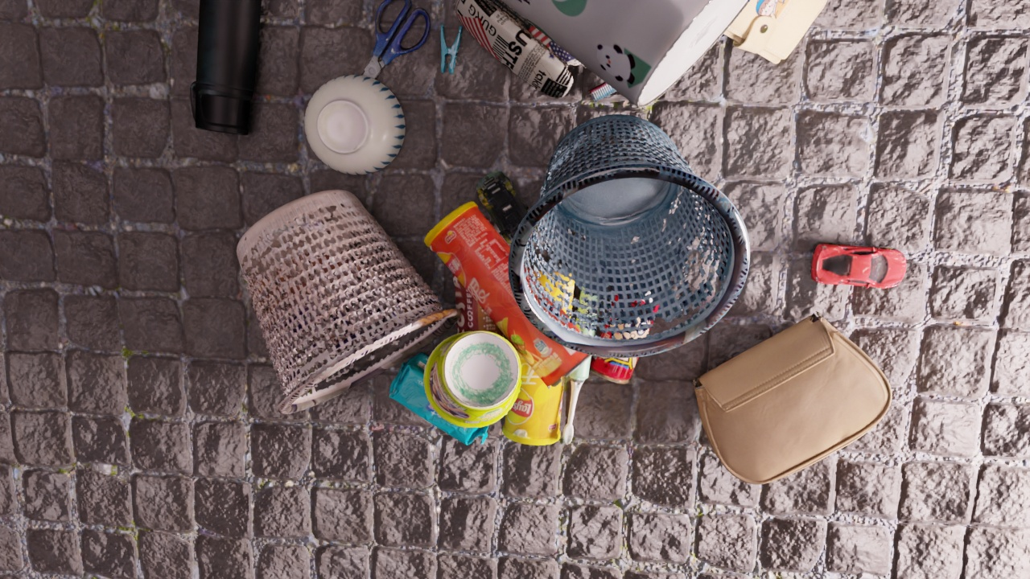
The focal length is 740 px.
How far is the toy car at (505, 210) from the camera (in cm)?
87.5
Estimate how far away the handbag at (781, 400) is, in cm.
86.0
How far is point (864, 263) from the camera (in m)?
0.840
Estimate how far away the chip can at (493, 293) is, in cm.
80.9
